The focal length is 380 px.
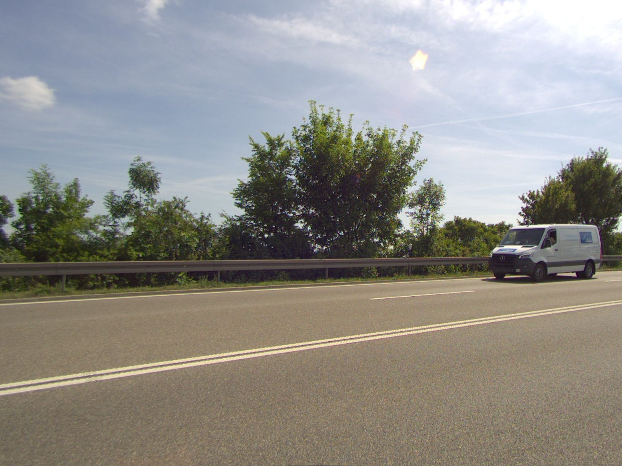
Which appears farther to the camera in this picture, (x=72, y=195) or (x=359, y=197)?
(x=359, y=197)

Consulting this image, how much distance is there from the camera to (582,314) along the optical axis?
7553 mm

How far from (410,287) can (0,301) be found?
1057 cm

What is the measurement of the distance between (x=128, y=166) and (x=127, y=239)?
2631mm

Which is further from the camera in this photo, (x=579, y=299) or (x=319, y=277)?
(x=319, y=277)

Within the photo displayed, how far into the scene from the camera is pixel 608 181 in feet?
87.3

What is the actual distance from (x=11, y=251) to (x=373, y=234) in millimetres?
13465

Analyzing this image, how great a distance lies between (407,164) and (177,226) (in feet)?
34.7

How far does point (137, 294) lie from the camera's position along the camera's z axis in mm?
9865

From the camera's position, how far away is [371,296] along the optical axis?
9941 mm

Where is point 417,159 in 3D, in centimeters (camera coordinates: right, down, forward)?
(478, -315, 1703)

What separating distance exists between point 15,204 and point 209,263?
279 inches

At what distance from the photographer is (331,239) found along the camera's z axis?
16999 mm

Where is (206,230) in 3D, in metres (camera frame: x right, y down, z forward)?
(-4.01, -0.09, 14.82)

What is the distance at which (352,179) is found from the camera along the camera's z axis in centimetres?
1741

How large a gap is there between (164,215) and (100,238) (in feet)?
7.19

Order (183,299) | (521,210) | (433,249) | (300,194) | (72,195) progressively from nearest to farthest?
(183,299)
(72,195)
(300,194)
(433,249)
(521,210)

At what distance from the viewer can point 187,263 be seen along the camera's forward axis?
37.8 feet

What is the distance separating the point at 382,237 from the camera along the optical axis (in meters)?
18.6

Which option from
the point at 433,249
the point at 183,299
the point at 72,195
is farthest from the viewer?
the point at 433,249

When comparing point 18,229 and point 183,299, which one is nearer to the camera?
point 183,299

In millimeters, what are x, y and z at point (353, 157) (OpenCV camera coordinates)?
(2103, -3598, 19019)

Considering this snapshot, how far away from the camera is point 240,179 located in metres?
18.8
